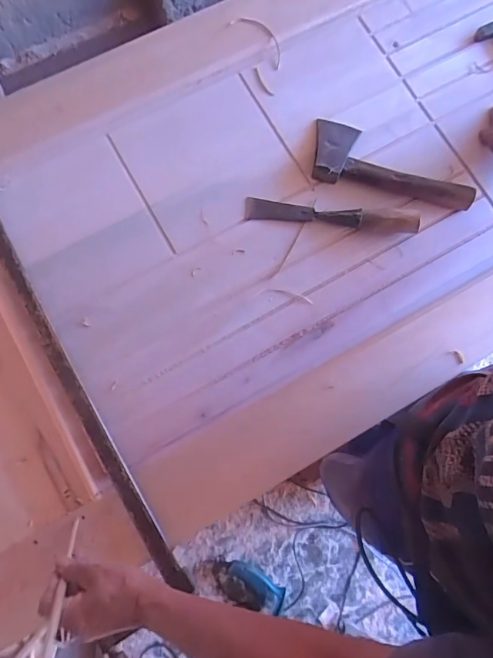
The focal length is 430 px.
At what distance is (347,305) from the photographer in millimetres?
704

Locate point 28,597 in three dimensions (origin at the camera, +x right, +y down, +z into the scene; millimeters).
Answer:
(-298, 368, 591)

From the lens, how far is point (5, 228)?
0.709 meters

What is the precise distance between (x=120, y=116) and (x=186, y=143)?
0.402 ft

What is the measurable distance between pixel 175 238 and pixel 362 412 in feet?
1.331

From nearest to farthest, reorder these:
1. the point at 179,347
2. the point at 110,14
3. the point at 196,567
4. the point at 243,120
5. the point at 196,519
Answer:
the point at 196,519, the point at 179,347, the point at 243,120, the point at 110,14, the point at 196,567

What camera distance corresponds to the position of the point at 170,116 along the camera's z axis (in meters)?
0.744

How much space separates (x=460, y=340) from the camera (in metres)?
0.691

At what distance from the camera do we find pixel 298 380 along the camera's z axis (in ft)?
2.226

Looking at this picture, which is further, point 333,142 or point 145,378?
point 333,142

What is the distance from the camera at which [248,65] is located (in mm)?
782

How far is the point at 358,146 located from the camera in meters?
0.750

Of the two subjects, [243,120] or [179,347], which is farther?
[243,120]

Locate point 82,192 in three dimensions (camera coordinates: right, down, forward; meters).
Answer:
(-0.284, -0.236, 0.744)

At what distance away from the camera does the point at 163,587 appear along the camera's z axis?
0.467m

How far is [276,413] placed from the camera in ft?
2.181

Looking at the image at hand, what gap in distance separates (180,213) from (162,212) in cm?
3.0

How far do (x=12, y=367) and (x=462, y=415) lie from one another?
2.017ft

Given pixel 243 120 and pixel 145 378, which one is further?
pixel 243 120

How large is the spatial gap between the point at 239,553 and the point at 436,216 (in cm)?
104.6

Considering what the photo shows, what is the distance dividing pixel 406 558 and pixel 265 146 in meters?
0.666

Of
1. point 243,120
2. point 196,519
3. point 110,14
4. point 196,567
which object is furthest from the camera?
point 196,567

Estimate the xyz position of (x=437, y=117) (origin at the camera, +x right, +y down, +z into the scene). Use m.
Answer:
(0.343, -0.379, 0.774)
